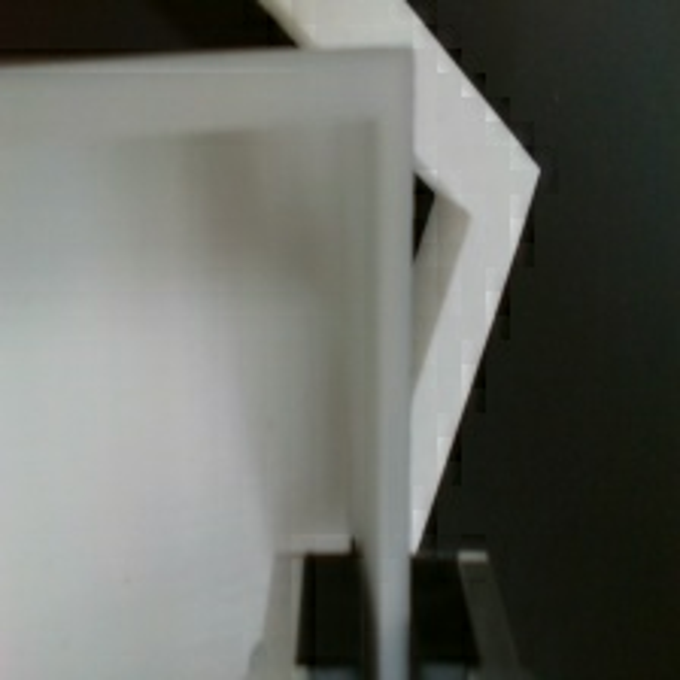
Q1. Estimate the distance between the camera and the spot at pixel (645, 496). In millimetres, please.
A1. 249

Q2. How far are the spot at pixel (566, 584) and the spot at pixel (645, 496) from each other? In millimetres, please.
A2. 50

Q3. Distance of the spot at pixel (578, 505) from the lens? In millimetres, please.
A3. 238

